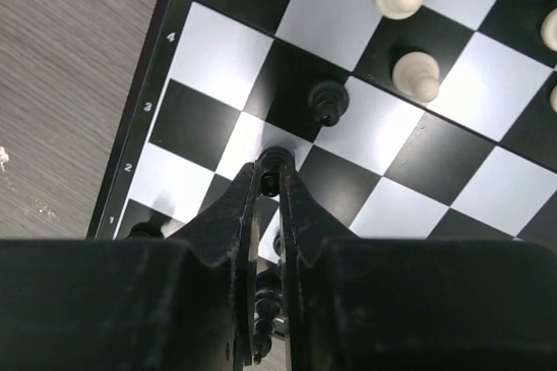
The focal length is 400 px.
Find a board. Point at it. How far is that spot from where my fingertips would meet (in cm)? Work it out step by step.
Where the fingertips would meet: pixel (269, 175), depth ≈ 14.9 cm
Board: pixel (258, 20), depth ≈ 14.5 cm
Ahead = object depth − fingertip depth = 14.5 − 14.9 = -0.4 cm
Right of the fingertips ≈ -0.4 cm
Down from the fingertips ≈ -5.7 cm
Total distance = √(ahead² + right² + down²) = √((-0.4)² + (-0.4)² + (-5.7)²) = 5.7 cm
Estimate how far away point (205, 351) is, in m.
0.06
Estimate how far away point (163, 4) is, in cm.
14.7
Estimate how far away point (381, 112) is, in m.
0.15
